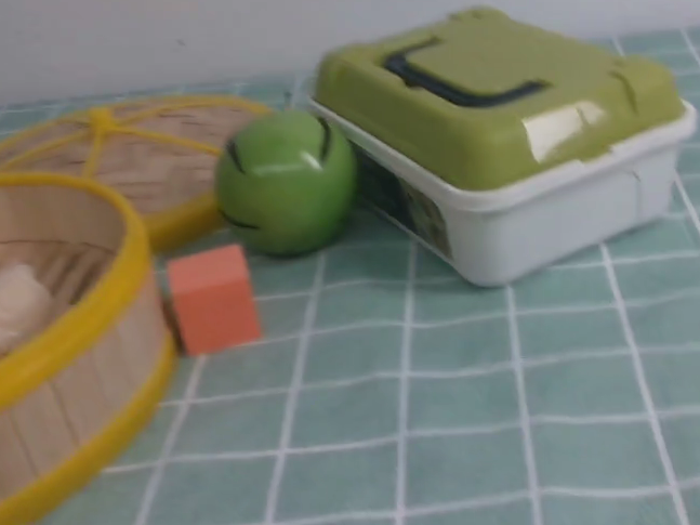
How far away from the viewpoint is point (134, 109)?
677mm

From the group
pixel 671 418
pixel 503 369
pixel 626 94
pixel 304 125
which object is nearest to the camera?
pixel 671 418

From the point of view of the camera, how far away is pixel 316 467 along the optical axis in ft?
1.245

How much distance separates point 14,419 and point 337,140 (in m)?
0.218

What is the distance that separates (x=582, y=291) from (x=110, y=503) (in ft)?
0.741

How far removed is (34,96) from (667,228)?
0.553 metres

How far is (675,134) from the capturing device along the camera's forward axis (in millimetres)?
455

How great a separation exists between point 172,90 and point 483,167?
431 millimetres

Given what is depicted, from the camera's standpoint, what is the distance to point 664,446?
35.4cm

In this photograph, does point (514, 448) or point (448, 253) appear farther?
point (448, 253)

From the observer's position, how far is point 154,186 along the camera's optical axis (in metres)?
0.584

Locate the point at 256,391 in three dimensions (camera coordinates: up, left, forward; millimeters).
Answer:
(-56, 41, 429)

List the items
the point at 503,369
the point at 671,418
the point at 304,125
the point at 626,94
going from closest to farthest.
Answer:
the point at 671,418 < the point at 503,369 < the point at 626,94 < the point at 304,125

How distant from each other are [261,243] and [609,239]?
0.583 ft

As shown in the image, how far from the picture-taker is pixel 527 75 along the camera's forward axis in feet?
1.521

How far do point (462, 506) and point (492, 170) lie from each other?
0.504ft

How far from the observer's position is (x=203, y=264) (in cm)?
46.5

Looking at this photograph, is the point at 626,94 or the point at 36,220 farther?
the point at 36,220

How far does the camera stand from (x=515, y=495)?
0.347 m

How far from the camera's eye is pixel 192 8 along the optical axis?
2.541 ft

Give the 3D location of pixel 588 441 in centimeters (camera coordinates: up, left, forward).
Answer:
(-6.7, -8.9, 36.4)

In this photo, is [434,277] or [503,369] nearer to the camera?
[503,369]

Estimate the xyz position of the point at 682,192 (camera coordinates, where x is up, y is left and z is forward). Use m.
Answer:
(0.037, -0.176, 0.515)
